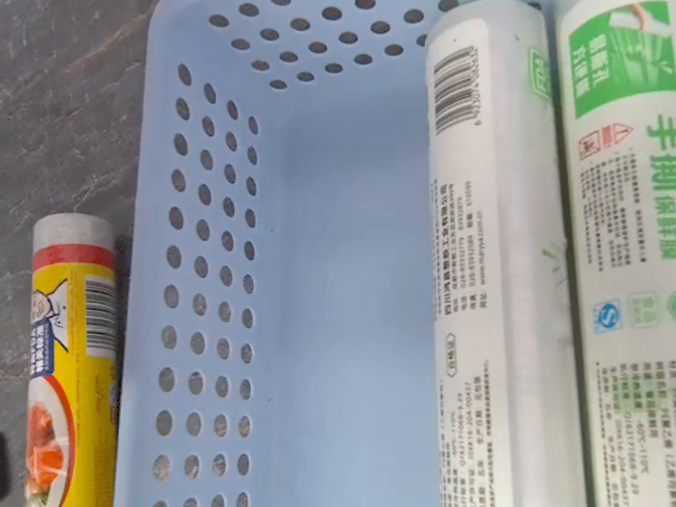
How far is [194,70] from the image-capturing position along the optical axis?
269mm

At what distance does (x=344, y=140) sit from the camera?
0.980ft

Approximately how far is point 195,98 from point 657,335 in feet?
0.647

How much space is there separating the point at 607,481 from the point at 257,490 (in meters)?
0.148

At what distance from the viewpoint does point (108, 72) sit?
396 mm

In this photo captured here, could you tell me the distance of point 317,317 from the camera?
281 mm

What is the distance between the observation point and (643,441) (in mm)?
168

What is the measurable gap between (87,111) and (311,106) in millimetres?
166

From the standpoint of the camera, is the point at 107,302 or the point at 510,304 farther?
the point at 107,302

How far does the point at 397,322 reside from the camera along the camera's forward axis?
0.263 meters

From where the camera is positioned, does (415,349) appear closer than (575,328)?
No

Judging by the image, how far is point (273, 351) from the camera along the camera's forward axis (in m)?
0.286

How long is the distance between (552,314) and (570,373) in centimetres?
1.8

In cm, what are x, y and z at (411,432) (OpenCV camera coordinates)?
(3.1, 6.9, 24.7)

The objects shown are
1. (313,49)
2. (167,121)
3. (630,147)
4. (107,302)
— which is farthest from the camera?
(107,302)

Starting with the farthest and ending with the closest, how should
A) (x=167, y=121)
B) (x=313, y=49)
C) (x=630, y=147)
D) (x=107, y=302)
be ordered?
(x=107, y=302) → (x=313, y=49) → (x=167, y=121) → (x=630, y=147)

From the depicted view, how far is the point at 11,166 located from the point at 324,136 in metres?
0.237

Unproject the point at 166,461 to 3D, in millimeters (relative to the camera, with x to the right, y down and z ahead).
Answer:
(-62, 71, 223)

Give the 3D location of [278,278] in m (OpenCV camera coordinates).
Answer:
(-0.028, 0.012, 0.297)

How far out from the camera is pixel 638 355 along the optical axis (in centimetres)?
17.5

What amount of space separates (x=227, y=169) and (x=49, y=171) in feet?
0.587

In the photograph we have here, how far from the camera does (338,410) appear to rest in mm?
264

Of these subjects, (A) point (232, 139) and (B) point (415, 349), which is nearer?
(B) point (415, 349)
